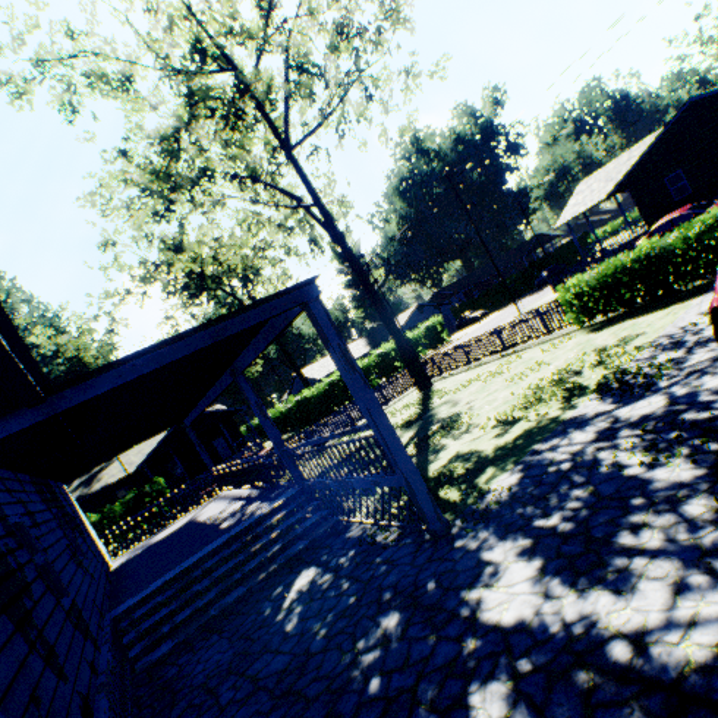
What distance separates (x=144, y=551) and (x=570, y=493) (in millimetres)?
14426

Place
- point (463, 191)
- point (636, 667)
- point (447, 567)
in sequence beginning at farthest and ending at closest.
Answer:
point (463, 191) > point (447, 567) > point (636, 667)

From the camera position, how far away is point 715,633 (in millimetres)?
3252

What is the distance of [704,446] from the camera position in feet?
18.7

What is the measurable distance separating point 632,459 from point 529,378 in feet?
26.6

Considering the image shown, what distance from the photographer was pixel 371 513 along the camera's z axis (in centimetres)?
913

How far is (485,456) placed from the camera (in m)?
9.65

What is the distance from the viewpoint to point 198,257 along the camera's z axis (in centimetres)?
4985

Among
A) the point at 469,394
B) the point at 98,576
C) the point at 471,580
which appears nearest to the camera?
the point at 471,580

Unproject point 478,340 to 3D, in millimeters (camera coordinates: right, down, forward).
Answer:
(5762, -774, 22630)

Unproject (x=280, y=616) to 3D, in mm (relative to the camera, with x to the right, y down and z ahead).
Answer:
(-1299, 4291, 7456)

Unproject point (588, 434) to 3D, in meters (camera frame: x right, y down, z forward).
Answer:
(3.95, 1.33, 7.93)

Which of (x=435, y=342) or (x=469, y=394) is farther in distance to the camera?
(x=435, y=342)

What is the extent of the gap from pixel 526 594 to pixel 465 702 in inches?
54.0

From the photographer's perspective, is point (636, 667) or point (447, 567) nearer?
point (636, 667)

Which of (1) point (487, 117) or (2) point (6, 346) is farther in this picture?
(1) point (487, 117)

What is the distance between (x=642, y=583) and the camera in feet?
13.4

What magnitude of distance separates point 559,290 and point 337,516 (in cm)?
1186

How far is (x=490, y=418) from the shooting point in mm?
12186

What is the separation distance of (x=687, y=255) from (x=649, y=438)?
964cm

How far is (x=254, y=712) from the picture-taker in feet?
17.3

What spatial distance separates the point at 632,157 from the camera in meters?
34.1

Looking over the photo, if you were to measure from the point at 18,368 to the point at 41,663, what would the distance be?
9.78 feet
